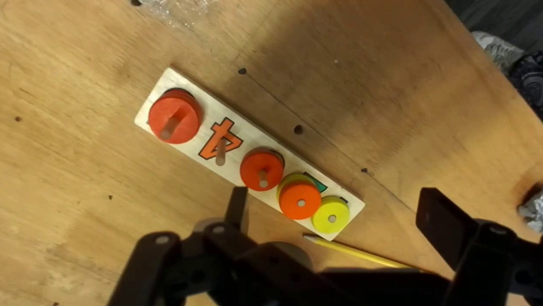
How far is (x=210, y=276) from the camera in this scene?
0.376 ft

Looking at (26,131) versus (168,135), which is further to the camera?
(26,131)

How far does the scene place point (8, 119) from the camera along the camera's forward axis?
250 millimetres

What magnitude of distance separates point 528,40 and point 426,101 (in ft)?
4.31

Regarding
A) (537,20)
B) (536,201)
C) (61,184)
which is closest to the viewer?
(61,184)

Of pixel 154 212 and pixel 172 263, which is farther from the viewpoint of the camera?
pixel 154 212

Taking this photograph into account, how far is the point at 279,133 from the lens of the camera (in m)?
0.28

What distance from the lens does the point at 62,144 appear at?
10.32 inches

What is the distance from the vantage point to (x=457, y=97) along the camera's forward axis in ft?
0.93

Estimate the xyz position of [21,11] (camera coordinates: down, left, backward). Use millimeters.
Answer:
(-99, 174, -224)

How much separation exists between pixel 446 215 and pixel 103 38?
9.80 inches

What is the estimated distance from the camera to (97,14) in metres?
0.23

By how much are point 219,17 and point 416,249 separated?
12.14 inches

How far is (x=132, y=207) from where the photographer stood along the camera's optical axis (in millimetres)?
291

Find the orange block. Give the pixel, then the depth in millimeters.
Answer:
(297,194), 268 millimeters

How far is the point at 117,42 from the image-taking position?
23.7 centimetres

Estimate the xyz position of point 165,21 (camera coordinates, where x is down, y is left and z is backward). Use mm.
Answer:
(-97, 78, -235)

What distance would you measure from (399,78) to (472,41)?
66 millimetres
